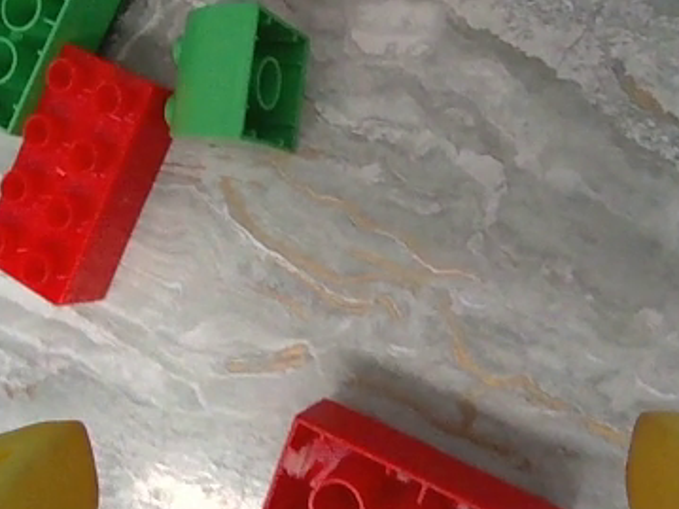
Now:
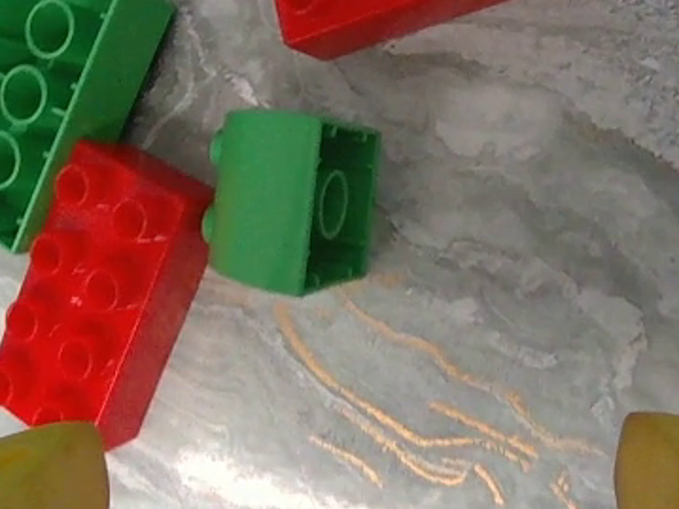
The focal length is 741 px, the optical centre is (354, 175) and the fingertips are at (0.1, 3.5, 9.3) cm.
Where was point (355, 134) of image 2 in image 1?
[287, 33]
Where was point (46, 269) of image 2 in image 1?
[36, 142]
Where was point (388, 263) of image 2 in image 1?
[313, 141]
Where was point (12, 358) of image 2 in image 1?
[4, 217]
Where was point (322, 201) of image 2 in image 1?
[259, 78]
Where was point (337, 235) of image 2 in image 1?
[272, 109]
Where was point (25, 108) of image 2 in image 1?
[22, 19]
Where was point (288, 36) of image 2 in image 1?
out of view
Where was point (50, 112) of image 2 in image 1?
[43, 21]
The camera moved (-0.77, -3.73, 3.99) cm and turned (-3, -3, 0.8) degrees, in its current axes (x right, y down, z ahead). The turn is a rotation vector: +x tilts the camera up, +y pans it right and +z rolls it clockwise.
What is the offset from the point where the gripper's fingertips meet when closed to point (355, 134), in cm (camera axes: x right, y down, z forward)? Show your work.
Same point in image 1: (287, 33)
Lens distortion: small
Without the rotation = (287, 33) rotated by (3, 3, -0.8) degrees = (323, -6)
Shift in y = -6 - 134 = -140 px
Pixels from centre = -6 - 175 = -181 px
Depth = (focal length * move down - pixels from centre * move ahead) / shift = (741 * (-3.73) - (-181) * 3.99) / (-140) = (-2763.93 - (-722.19)) / (-140) = -2041.74 / (-140) = 14.6 cm
Right of the camera = (x - centre x) * depth / focal length = (355 - 354) * 14.6 / 741 = 0.0 cm
Down from the camera = (y - centre y) * depth / focal length = (134 - 175) * 14.6 / 741 = -0.8 cm
From the fingertips = (right, down, depth) - fingertips = (0.0, -0.8, 14.6) - (0.1, 3.5, 9.3) = (-0.1, -4.3, 5.3) cm
Would closing now pinch that exact spot? no
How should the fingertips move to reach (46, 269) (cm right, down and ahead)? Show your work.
Same point in image 1: (36, 142)
Lens distortion: small
Without the rotation = (36, 142) rotated by (3, 3, -0.8) degrees = (79, 108)
Shift in y = 108 - 269 = -161 px
Pixels from centre = 108 - 175 = -67 px
Depth = (focal length * move down - pixels from centre * move ahead) / shift = (741 * (-3.73) - (-67) * 3.99) / (-161) = (-2763.93 - (-267.33)) / (-161) = -2496.6 / (-161) = 15.5 cm
Right of the camera = (x - centre x) * depth / focal length = (46 - 354) * 15.5 / 741 = -6.4 cm
Down from the camera = (y - centre y) * depth / focal length = (269 - 175) * 15.5 / 741 = 2.0 cm
From the fingertips = (right, down, depth) - fingertips = (-6.4, 2.0, 15.5) - (0.1, 3.5, 9.3) = (-6.5, -1.5, 6.2) cm
Would closing now pinch that exact spot? no
